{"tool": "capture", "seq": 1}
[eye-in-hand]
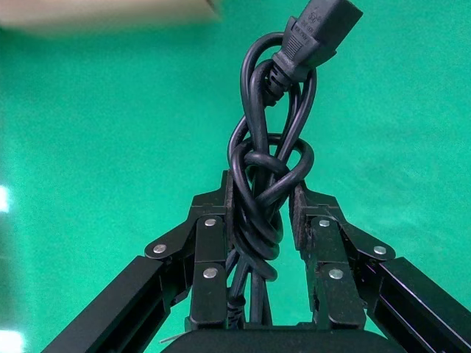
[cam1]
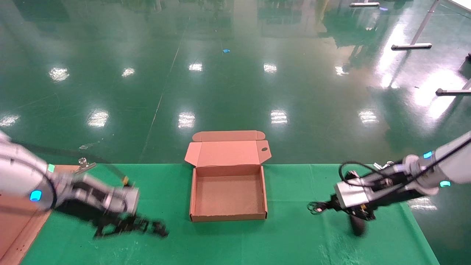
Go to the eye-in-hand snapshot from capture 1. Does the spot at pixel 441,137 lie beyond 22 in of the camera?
no
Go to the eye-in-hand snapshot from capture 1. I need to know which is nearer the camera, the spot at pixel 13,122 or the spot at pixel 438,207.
spot at pixel 438,207
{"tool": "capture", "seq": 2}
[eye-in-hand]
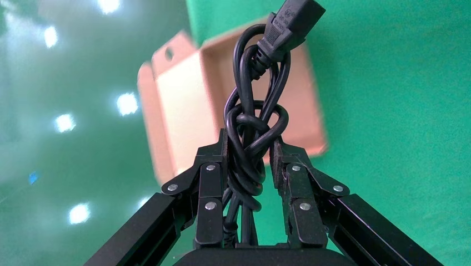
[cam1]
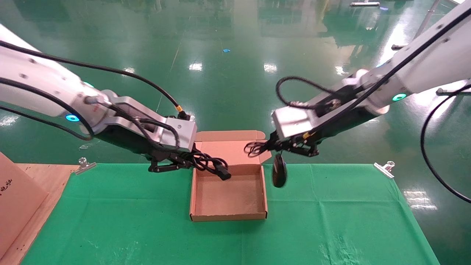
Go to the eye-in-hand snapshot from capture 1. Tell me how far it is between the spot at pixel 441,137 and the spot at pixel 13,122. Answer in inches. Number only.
15.9
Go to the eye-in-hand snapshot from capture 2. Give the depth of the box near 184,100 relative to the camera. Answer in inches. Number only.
21.1
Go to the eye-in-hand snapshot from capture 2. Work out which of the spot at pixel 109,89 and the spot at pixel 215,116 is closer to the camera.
spot at pixel 215,116
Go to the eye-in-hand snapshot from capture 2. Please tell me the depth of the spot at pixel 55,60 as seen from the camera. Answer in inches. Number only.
27.9
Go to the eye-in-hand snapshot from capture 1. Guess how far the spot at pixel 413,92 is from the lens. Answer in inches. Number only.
10.4
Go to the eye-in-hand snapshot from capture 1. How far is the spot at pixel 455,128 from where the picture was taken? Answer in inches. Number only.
10.4
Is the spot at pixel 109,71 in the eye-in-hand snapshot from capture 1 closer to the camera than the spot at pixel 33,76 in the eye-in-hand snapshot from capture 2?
yes
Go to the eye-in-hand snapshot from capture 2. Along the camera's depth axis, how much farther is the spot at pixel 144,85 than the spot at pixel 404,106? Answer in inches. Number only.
8.1
